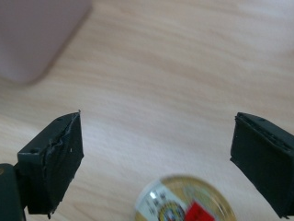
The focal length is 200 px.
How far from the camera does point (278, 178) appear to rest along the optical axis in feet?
0.232

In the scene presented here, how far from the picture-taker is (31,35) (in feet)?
0.579

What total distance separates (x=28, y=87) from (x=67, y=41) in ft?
0.227

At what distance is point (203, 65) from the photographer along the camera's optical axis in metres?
0.221

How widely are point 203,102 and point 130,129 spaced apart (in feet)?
0.252

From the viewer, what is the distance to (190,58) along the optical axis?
0.225 meters

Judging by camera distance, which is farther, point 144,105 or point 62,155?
point 144,105

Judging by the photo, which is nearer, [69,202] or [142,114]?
[69,202]

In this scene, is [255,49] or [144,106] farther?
[255,49]

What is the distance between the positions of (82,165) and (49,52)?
12.4 cm

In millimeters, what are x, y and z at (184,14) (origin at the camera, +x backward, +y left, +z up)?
(-255, -47, 122)

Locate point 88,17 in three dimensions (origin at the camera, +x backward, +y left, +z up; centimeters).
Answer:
(-24.9, 7.4, 11.8)

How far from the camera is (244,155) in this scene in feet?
0.288

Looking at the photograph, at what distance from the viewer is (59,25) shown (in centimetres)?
20.6

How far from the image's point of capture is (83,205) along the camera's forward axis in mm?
157

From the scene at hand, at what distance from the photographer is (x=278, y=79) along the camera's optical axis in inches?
8.48

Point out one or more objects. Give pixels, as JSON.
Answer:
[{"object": "small round tin", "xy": [184, 202]}]

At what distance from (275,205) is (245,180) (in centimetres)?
10.9
